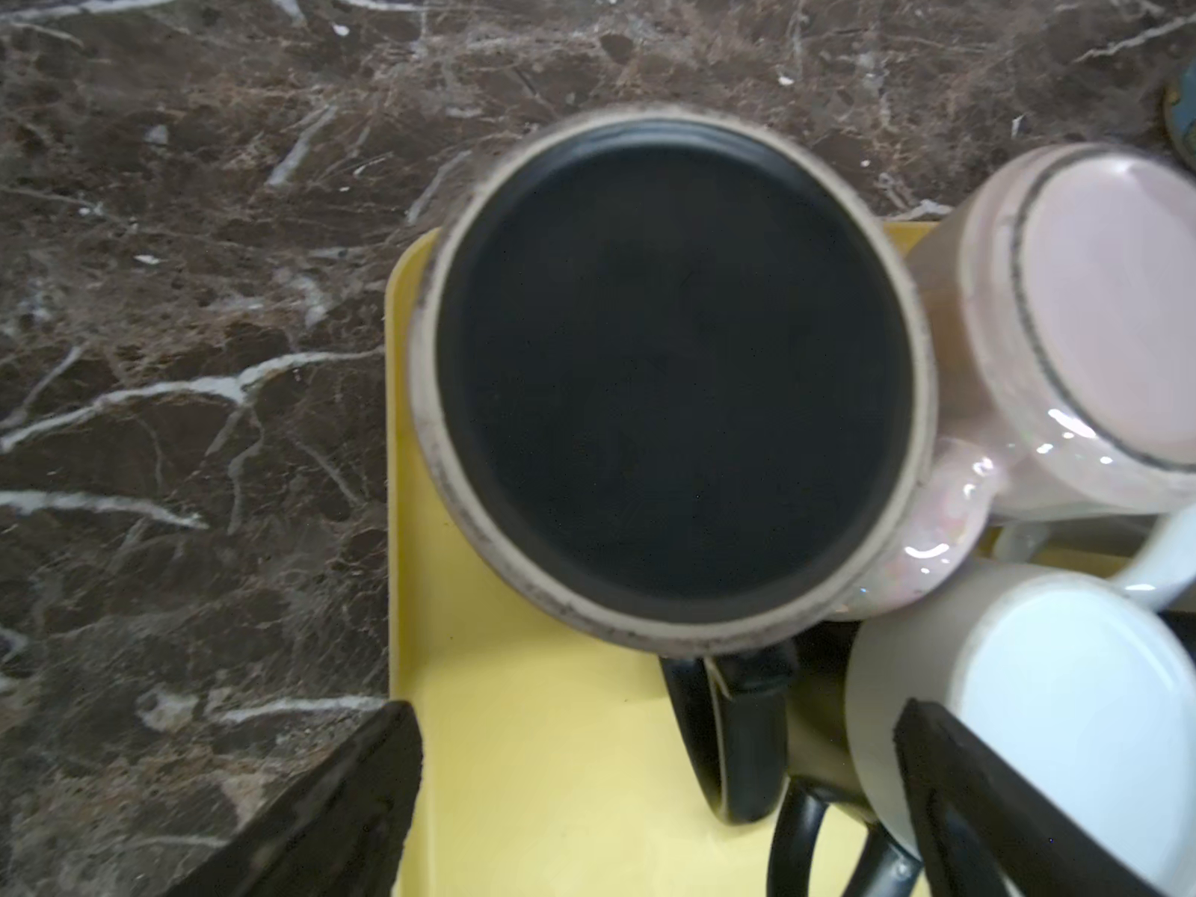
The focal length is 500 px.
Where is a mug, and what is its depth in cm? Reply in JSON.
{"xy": [1099, 303], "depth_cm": 10.9}
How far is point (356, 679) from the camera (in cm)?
17.4
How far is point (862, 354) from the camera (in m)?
0.100
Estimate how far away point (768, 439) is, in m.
0.095
